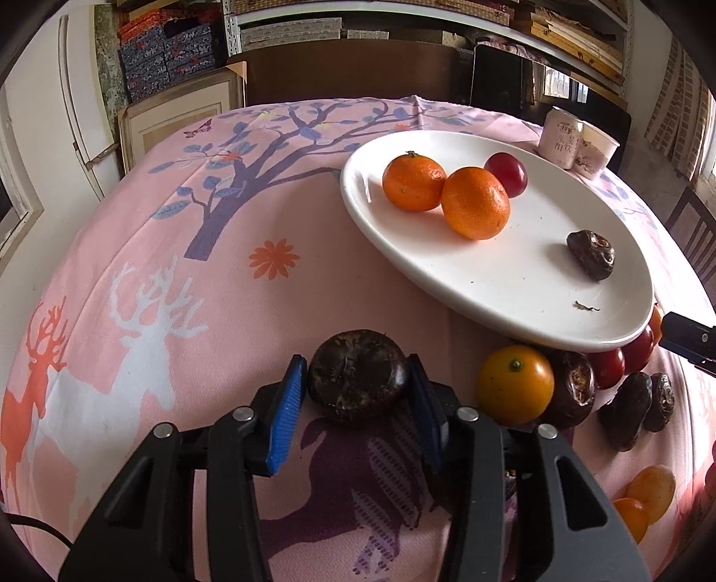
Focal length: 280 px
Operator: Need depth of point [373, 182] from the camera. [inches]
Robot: around 7 inches
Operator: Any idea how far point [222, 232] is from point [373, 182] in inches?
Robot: around 5 inches
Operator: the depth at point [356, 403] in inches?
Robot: around 4 inches
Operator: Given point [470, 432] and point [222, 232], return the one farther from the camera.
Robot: point [222, 232]
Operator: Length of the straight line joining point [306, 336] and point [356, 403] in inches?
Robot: around 2 inches
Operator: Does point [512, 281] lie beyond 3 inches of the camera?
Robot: yes
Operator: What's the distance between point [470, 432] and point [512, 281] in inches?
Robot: around 4 inches
